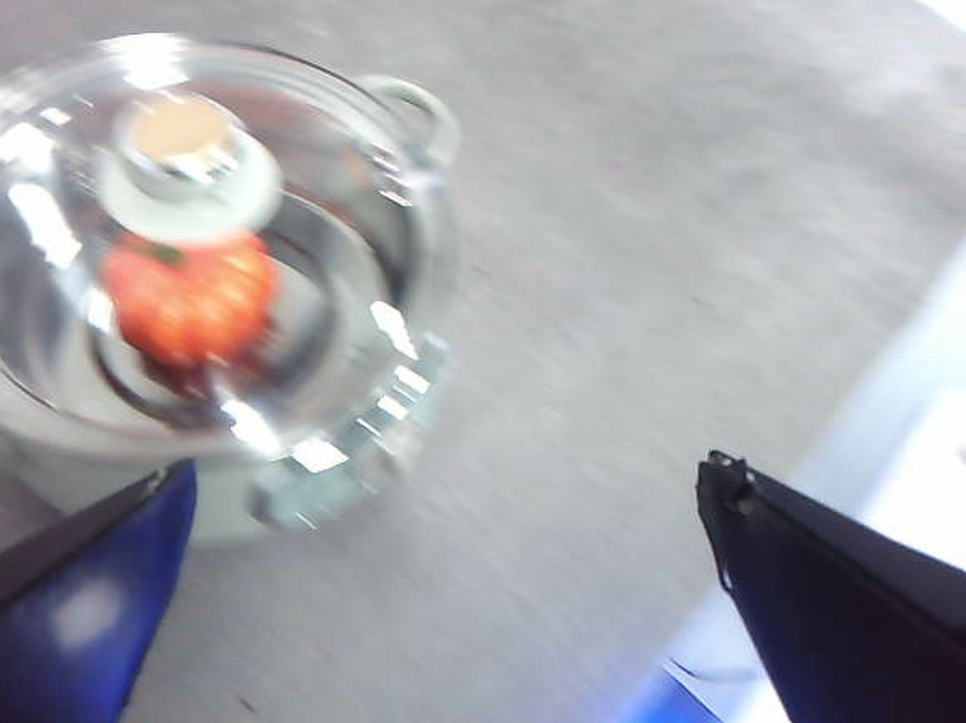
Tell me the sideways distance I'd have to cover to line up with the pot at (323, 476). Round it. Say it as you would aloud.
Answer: Left: six centimetres
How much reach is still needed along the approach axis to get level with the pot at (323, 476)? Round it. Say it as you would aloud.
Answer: Nineteen centimetres
